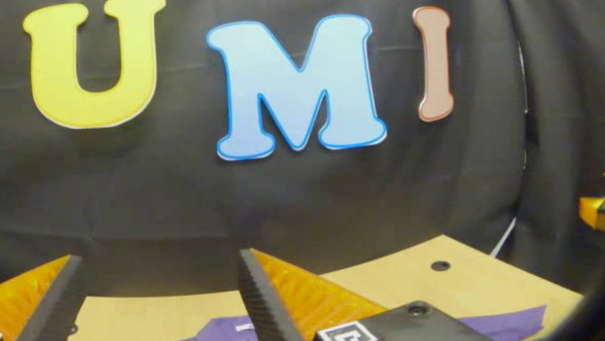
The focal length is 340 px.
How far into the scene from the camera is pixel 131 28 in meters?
0.57

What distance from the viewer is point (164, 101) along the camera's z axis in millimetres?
619

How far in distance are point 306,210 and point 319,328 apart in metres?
0.66

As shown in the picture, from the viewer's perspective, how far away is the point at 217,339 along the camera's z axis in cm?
54.0

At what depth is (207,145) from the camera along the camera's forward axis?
0.66m

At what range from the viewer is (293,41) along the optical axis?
67.6 cm

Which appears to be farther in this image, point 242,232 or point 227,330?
point 242,232

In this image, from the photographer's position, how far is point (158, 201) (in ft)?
2.14

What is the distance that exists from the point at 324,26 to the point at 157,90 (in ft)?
1.34

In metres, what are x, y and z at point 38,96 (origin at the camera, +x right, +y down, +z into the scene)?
(-0.568, -0.170, 0.529)

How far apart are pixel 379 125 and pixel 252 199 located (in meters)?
0.35

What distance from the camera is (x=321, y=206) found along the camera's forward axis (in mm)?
772

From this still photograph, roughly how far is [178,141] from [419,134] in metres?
0.62

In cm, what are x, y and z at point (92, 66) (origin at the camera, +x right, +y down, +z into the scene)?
(-44.2, -24.9, 56.2)

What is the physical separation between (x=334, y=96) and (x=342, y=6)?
0.25m

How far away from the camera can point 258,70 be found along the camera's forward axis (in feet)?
2.16

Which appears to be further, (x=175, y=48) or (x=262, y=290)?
(x=175, y=48)

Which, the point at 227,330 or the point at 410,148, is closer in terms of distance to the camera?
the point at 227,330

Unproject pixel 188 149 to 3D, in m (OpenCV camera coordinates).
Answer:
(-0.235, -0.047, 0.651)

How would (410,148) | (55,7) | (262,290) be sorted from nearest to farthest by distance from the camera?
1. (262,290)
2. (55,7)
3. (410,148)

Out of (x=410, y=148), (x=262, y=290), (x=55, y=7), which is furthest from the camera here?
(x=410, y=148)

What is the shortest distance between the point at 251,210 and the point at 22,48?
69.2cm

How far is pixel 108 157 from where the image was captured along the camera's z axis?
60.3 cm
